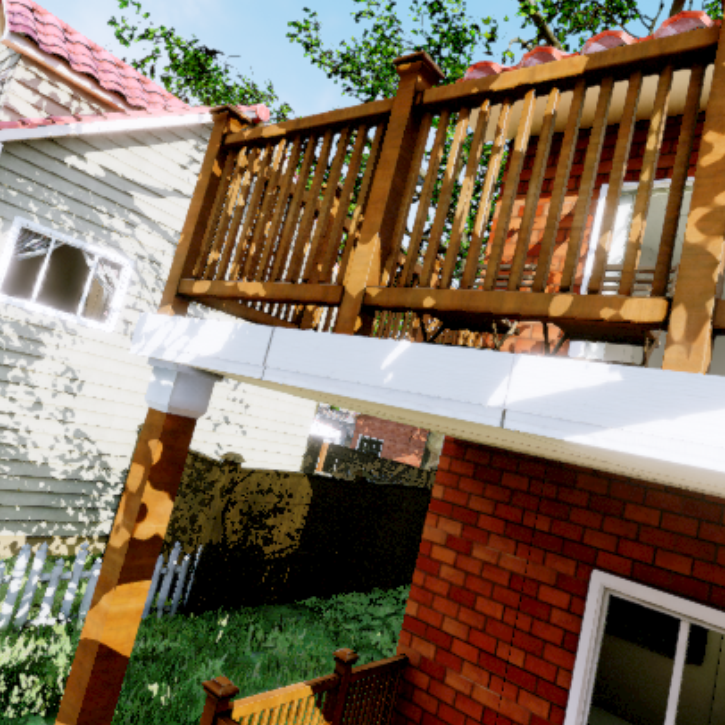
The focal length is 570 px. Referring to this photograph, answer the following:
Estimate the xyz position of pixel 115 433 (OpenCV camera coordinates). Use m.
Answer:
(-4.61, 1.32, 11.32)

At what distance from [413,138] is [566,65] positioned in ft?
1.99

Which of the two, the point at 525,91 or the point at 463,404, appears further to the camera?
the point at 525,91

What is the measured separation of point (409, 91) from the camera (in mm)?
2086

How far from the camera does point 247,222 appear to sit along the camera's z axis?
8.55 ft

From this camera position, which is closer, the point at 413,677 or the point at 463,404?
the point at 463,404

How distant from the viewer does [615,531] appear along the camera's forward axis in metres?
3.96

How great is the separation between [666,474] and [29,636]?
819 cm

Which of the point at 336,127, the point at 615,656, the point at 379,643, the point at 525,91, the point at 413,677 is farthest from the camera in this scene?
the point at 379,643

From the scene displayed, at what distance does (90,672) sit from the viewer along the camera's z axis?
2578 millimetres

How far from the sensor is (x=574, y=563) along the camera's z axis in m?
4.10

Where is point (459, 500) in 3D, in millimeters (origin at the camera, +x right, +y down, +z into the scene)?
(846, 1178, 4832)

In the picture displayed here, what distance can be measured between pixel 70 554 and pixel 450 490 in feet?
29.2

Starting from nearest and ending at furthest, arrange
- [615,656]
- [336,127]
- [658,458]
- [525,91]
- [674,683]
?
[658,458], [525,91], [336,127], [674,683], [615,656]

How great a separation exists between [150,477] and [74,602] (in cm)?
734

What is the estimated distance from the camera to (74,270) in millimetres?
13821

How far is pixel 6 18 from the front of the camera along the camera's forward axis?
32.6 ft

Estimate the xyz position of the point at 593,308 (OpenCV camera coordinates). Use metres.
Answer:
(0.61, -0.14, 1.45)

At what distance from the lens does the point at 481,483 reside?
474 centimetres

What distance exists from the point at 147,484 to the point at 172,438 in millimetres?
225

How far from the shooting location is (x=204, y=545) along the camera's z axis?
9.38 meters

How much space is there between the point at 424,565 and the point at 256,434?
930 centimetres

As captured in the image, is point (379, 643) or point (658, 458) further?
point (379, 643)
